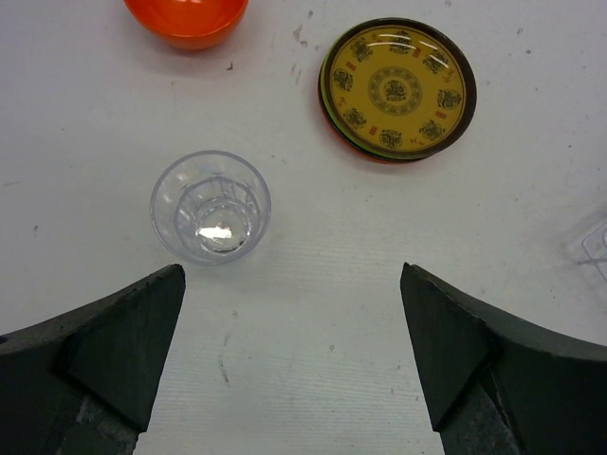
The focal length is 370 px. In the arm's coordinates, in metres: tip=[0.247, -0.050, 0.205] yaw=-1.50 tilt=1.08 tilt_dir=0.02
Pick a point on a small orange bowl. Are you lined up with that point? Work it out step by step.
Small orange bowl: at (191, 24)
Going straight down, the gripper lands at: (274, 307)
Error right in the image ≈ -0.091 m
Error up in the image ≈ 0.271 m
Image right, in the arm's axes = (cos(yaw), sin(yaw)) = (cos(-1.50), sin(-1.50)) = (0.071, -0.997)
Image up, in the arm's axes = (-sin(yaw), cos(yaw)) = (0.997, 0.071)
Move = error right · image right + error up · image up = -0.091 · (0.071, -0.997) + 0.271 · (0.997, 0.071) = (0.264, 0.110) m
Target = tip + move = (0.247, -0.050) + (0.264, 0.110) = (0.511, 0.060) m
Distance to move = √(0.264² + 0.110²) = 0.286 m
Lined up (within 0.02 m)? 0.286 ≥ 0.02, so no
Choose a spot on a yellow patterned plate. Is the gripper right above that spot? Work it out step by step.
Yellow patterned plate: at (396, 85)
Going straight down, the gripper lands at: (274, 307)
Error right in the image ≈ 0.116 m
Error up in the image ≈ 0.219 m
Image right, in the arm's axes = (cos(yaw), sin(yaw)) = (cos(-1.50), sin(-1.50)) = (0.071, -0.997)
Image up, in the arm's axes = (-sin(yaw), cos(yaw)) = (0.997, 0.071)
Move = error right · image right + error up · image up = 0.116 · (0.071, -0.997) + 0.219 · (0.997, 0.071) = (0.227, -0.100) m
Target = tip + move = (0.247, -0.050) + (0.227, -0.100) = (0.474, -0.150) m
Distance to move = √(0.227² + (-0.100)²) = 0.248 m
Lined up (within 0.02 m)? 0.248 ≥ 0.02, so no
